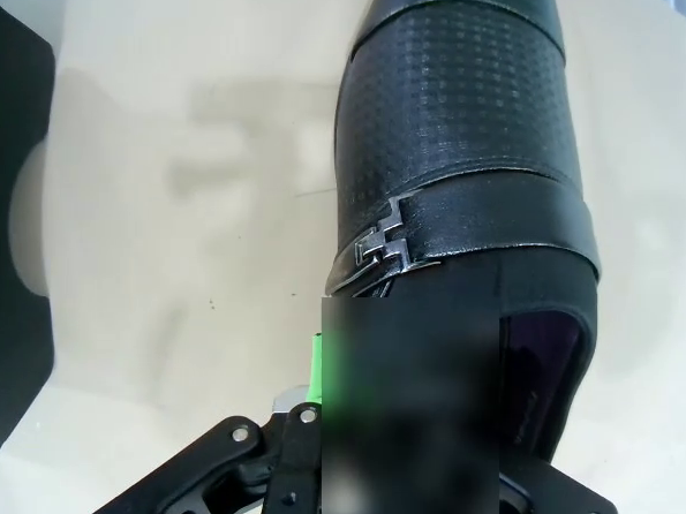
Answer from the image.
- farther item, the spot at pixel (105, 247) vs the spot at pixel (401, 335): The spot at pixel (105, 247).
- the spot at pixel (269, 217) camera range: 17.8 centimetres.
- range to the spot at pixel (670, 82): 18.3 centimetres.
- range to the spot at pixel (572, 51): 17.4 centimetres.
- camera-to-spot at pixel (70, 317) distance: 17.7 centimetres.
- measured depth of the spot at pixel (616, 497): 25.0 centimetres.
